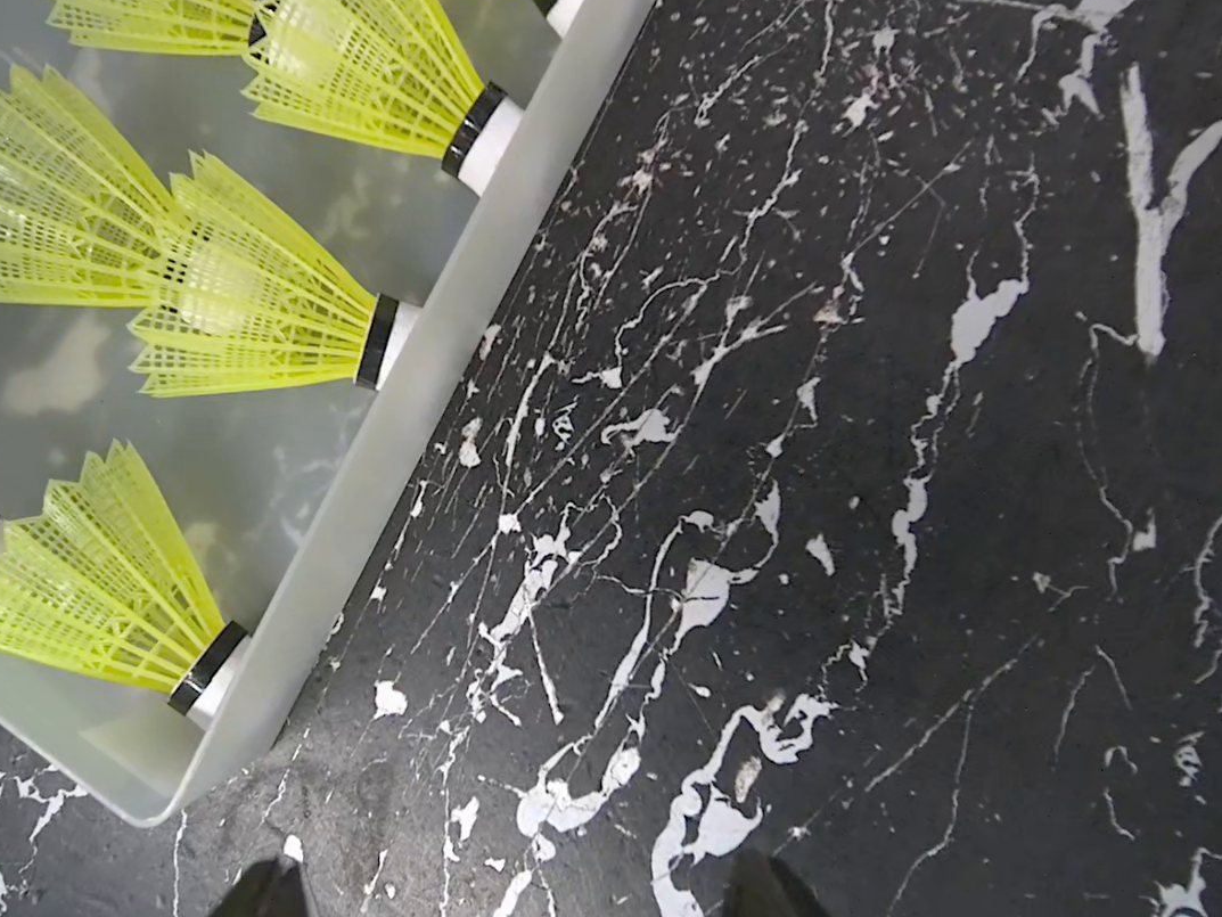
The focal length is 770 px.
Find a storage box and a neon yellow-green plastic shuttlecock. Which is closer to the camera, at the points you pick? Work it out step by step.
Storage box: at (280, 468), depth ≈ 24.1 cm
Neon yellow-green plastic shuttlecock: at (90, 597), depth ≈ 19.4 cm
Compare the depths: 19.4 < 24.1
Closer: neon yellow-green plastic shuttlecock
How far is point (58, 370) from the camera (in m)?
0.25
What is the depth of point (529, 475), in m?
0.23
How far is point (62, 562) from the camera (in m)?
0.19
